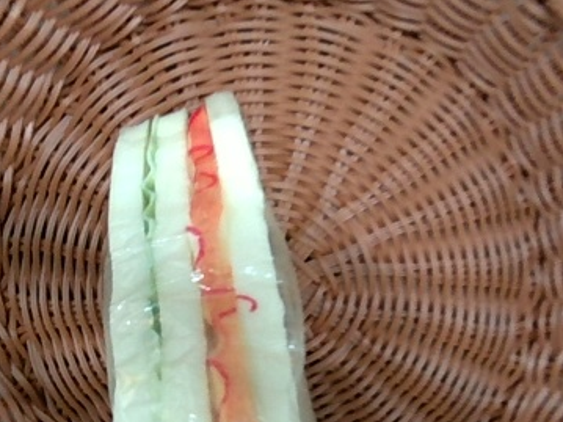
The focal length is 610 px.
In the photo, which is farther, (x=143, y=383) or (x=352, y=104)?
(x=352, y=104)

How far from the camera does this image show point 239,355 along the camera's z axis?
0.16 meters

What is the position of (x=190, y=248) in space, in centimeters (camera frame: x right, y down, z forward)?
(-2.6, 1.1, 17.0)

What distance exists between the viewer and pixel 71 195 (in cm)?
24.2

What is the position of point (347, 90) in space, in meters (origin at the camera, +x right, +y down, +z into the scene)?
(0.025, -0.046, 0.236)

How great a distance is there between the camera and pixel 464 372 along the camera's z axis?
24.5 cm

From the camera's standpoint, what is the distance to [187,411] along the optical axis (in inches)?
5.71

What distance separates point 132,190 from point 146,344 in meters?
0.05

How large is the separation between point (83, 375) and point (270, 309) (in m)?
0.12

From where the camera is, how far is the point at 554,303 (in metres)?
0.24

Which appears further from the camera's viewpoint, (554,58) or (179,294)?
(554,58)

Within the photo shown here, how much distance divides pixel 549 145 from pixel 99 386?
200 mm

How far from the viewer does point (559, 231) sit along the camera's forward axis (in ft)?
0.77

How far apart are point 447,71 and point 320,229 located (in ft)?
0.26

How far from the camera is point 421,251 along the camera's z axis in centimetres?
24.0

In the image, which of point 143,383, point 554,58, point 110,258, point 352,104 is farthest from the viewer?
point 352,104

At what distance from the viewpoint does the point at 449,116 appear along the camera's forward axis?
23.7 cm

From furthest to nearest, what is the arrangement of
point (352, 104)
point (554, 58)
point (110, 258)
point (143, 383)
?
point (352, 104) → point (554, 58) → point (110, 258) → point (143, 383)

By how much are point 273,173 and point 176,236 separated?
0.252 ft

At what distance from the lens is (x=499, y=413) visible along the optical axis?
246 millimetres

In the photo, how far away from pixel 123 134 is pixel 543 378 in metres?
0.18

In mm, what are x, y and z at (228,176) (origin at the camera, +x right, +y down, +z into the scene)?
(-16, -10, 185)

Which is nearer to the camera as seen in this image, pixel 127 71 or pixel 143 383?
pixel 143 383
